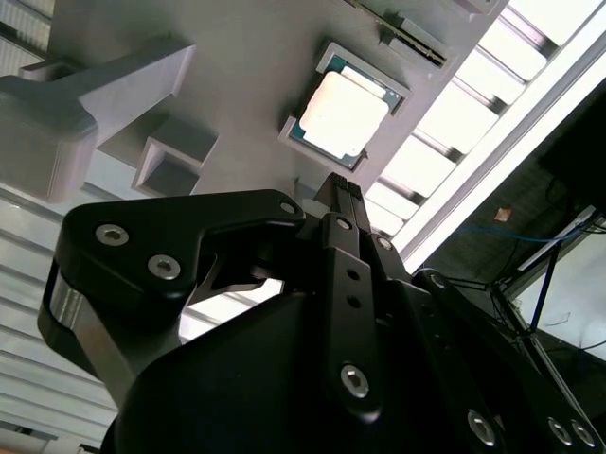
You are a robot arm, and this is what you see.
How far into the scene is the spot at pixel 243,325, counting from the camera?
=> 76 mm.
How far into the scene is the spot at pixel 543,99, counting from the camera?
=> 236 mm.
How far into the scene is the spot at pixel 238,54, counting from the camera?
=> 219 mm.
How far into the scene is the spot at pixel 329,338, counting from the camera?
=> 72 mm.
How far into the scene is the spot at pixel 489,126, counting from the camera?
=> 245 mm.
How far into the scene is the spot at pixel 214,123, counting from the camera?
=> 241 mm.
